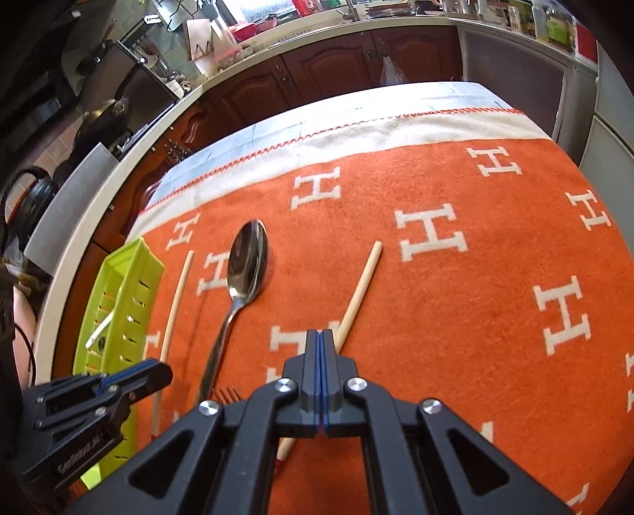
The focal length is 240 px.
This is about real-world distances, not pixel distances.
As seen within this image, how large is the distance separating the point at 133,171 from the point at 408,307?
657 millimetres

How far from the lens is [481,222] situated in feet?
0.46

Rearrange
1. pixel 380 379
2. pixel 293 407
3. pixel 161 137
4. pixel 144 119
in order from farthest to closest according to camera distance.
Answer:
pixel 144 119
pixel 161 137
pixel 380 379
pixel 293 407

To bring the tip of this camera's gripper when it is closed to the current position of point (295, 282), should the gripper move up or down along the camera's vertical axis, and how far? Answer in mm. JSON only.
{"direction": "up", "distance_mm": 30}

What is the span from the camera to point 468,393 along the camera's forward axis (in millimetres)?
98

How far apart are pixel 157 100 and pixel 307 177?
985 millimetres

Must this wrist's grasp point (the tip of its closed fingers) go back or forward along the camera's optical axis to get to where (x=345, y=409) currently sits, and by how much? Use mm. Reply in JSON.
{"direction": "back", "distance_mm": 58}

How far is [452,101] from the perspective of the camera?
9.26 inches

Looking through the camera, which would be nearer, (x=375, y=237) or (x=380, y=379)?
(x=380, y=379)

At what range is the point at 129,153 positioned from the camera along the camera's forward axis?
16.02 inches

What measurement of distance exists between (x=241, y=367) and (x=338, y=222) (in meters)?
0.13

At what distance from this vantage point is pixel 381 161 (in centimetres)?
20.4

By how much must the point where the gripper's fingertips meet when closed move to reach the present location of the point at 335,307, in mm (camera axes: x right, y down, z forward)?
(10, -15, 21)

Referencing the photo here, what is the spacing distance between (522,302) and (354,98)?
36.6cm

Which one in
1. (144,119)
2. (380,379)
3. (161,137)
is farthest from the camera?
(144,119)

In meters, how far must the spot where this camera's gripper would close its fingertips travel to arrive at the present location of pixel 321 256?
0.06

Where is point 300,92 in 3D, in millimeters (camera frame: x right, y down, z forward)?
(-72, -746, 796)

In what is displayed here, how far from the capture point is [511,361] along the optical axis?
0.10m

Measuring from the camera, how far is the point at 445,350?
0.11 metres

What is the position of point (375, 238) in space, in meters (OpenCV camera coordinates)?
(0.040, -0.024, 0.165)

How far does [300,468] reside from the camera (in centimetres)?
10.5

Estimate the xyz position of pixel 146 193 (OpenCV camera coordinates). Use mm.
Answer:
(-448, -206, 490)

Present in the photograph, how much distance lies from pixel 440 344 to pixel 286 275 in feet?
0.37

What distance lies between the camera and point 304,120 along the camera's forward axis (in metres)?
0.31

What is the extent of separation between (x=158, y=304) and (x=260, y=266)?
14.1 cm

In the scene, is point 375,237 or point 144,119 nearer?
point 375,237

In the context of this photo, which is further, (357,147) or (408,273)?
(357,147)
